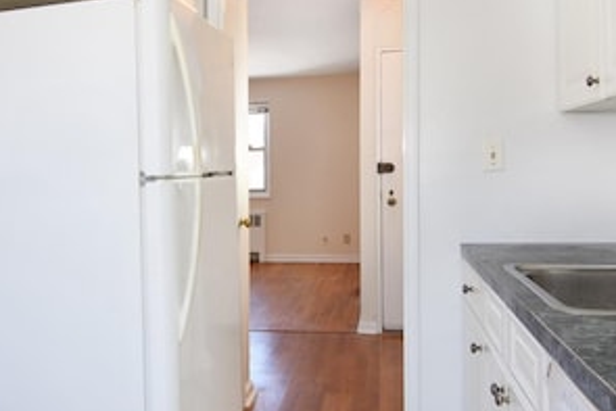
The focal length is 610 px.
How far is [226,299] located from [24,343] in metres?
0.69

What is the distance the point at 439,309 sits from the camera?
2352 mm

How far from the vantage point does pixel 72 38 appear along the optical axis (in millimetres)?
1518

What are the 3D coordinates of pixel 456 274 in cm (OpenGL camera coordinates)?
(52, -24, -233)

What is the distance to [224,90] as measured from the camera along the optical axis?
6.73 ft

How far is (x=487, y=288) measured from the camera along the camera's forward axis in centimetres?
176

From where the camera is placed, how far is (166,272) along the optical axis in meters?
1.54

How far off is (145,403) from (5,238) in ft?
1.92

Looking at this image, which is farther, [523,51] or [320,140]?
[320,140]

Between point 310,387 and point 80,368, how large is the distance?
2.05 metres

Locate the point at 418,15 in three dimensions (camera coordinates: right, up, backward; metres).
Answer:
(0.39, 0.70, -2.30)

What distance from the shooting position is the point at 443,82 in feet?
7.59

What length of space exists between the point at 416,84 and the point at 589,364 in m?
1.52

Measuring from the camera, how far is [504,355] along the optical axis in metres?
1.53

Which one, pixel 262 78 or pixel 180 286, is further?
pixel 262 78

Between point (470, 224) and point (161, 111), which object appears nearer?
point (161, 111)

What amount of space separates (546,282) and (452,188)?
59 centimetres

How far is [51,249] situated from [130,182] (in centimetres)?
30

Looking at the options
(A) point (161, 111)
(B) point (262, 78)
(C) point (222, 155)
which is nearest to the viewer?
(A) point (161, 111)

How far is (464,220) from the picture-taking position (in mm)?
2326

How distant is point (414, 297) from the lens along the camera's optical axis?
235 cm

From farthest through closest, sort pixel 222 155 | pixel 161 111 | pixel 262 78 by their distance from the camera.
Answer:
pixel 262 78 > pixel 222 155 > pixel 161 111

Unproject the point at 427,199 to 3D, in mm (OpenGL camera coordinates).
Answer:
(418, 28, -2336)
